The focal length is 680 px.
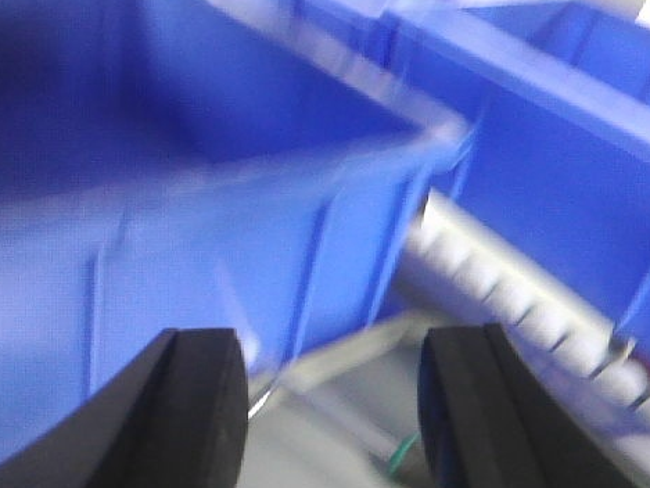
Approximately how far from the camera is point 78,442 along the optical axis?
81mm

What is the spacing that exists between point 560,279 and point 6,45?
571mm

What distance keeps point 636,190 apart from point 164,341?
0.494 m

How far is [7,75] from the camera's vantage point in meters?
0.687

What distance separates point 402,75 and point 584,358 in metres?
0.303

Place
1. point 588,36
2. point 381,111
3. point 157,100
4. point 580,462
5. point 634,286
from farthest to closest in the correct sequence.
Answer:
point 588,36
point 157,100
point 634,286
point 381,111
point 580,462

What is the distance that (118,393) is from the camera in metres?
0.093

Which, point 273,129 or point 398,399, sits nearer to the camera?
point 398,399

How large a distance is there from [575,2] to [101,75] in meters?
0.573

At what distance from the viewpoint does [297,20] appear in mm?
654

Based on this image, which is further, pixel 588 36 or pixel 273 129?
pixel 588 36

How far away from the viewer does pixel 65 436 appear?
0.083 meters

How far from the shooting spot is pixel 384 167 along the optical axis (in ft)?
1.335

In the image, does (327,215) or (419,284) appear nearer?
(327,215)

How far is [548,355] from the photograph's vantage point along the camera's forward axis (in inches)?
21.76

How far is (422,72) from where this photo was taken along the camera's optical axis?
0.643 m

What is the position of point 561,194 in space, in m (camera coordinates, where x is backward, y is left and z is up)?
(-0.574, -0.200, 0.042)

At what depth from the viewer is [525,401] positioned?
0.300 ft

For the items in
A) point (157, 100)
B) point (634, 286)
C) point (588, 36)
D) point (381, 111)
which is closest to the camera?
point (381, 111)

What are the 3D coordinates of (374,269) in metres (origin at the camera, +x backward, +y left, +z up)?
(-0.483, -0.035, -0.018)

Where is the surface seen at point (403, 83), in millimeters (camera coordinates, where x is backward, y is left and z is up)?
(-652, -77, 155)

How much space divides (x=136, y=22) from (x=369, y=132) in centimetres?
35.5

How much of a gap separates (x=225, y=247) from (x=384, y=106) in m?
0.165
